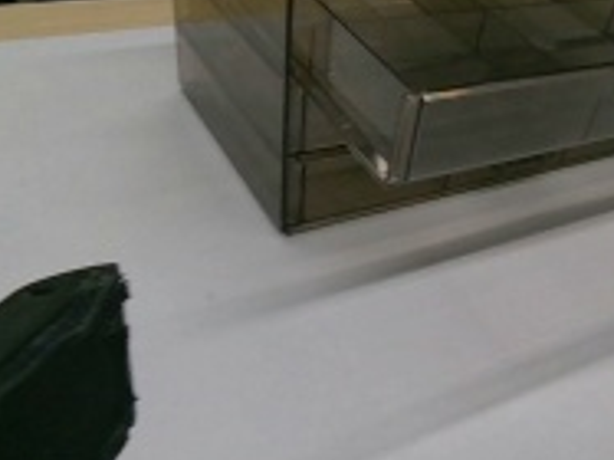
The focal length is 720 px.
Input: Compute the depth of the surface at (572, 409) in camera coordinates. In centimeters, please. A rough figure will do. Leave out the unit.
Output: 23
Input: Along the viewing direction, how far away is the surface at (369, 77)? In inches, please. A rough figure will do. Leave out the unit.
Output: 8
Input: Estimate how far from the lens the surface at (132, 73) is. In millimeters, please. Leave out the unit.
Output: 400
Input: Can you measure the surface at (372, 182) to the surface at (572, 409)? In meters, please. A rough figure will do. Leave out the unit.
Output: 0.13
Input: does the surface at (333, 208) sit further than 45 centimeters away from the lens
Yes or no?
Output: no
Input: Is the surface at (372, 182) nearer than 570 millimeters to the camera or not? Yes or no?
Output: yes
